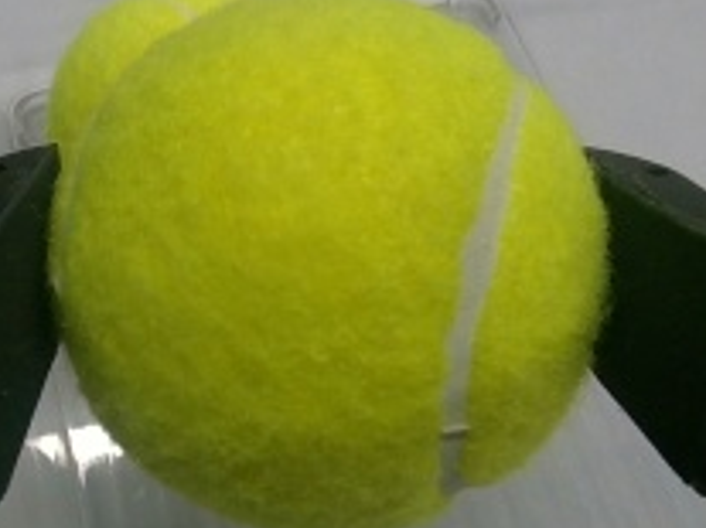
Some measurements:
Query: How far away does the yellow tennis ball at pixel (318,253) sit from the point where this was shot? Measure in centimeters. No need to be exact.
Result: Roughly 8 cm
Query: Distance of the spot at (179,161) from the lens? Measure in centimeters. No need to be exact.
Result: Roughly 8 cm
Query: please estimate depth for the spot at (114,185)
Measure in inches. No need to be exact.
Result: Roughly 3 in
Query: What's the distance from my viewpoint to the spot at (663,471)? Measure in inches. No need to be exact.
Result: Roughly 7 in
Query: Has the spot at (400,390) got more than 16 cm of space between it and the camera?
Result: No
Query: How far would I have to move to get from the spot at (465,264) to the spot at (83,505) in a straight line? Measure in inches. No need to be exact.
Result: Roughly 5 in
